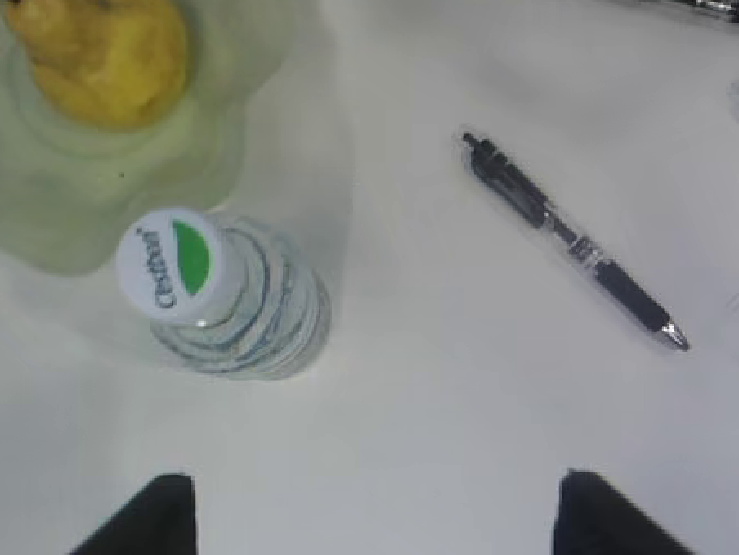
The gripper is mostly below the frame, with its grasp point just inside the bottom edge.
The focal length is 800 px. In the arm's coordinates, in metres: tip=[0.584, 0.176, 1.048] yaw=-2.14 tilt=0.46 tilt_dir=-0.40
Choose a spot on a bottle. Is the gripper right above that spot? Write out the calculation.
Bottle: pixel (226, 295)
Going straight down, the gripper lands at: (413, 433)
Offset right in the image: about -0.051 m
Offset up in the image: about 0.048 m
Image right, in the arm's axes = (cos(yaw), sin(yaw)) = (cos(-2.14), sin(-2.14)) = (-0.539, -0.842)
Image up, in the arm's axes = (-sin(yaw), cos(yaw)) = (0.842, -0.539)
Move = offset right * image right + offset up * image up = -0.051 * (-0.539, -0.842) + 0.048 * (0.842, -0.539) = (0.068, 0.017) m
New position = tip + move = (0.584, 0.176) + (0.068, 0.017) = (0.652, 0.193) m
Length of the move = sqrt(0.068^2 + 0.017^2) = 0.070 m
Lined up (within 0.02 m)? 0.070 >= 0.02, so no
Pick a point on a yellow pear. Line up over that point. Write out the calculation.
Yellow pear: pixel (103, 38)
Going straight down, the gripper lands at: (413, 433)
Offset right in the image: about -0.133 m
Offset up in the image: about 0.170 m
Image right, in the arm's axes = (cos(yaw), sin(yaw)) = (cos(-2.14), sin(-2.14)) = (-0.539, -0.842)
Image up, in the arm's axes = (-sin(yaw), cos(yaw)) = (0.842, -0.539)
Move = offset right * image right + offset up * image up = -0.133 * (-0.539, -0.842) + 0.170 * (0.842, -0.539) = (0.215, 0.020) m
New position = tip + move = (0.584, 0.176) + (0.215, 0.020) = (0.799, 0.196) m
Length of the move = sqrt(0.215^2 + 0.020^2) = 0.216 m
Lined up before the move (within 0.02 m)? 0.216 >= 0.02, so no
